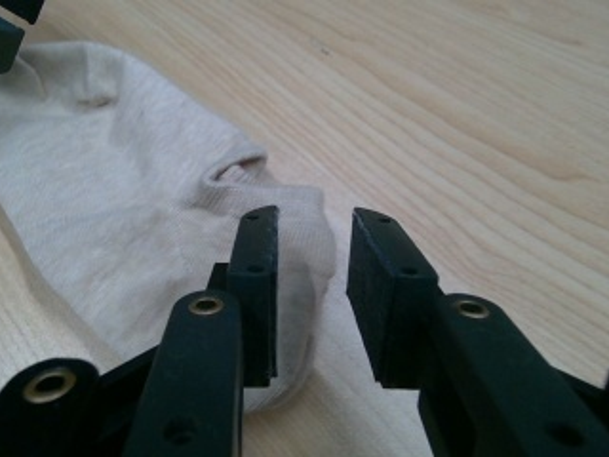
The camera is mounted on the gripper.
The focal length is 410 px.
Question: How much distance separates the camera from the surface at [225, 176]? Answer in a sentence.
Answer: It's roughly 157 mm from the lens.

Question: What depth does the camera see the surface at [587, 35] at? Tell me briefly.
Answer: 247 mm from the camera.

Question: Please report the distance between the lens and the surface at [497, 198]. Answer in a sentence.
Answer: It's 173 mm away.

Question: What is the depth value of the surface at [242, 221]? Answer in a sentence.
Answer: The camera is 99 mm from the surface at [242, 221].

Question: Give me the range from the camera to the surface at [208, 349]. Answer in a sentence.
Answer: I'd say 61 mm.

Question: Check: the surface at [427, 126] nearer than 400 mm to camera?
Answer: yes

Question: Find the distance between the surface at [353, 185] and the camera. Tell me briefly.
Answer: Around 172 mm.

